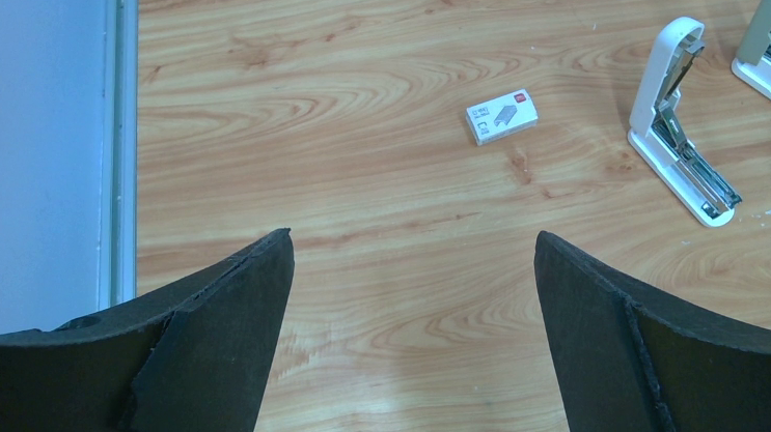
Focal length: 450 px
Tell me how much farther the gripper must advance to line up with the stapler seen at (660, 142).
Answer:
17.3 cm
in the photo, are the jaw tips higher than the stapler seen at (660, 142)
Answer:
no
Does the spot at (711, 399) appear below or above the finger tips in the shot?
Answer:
below
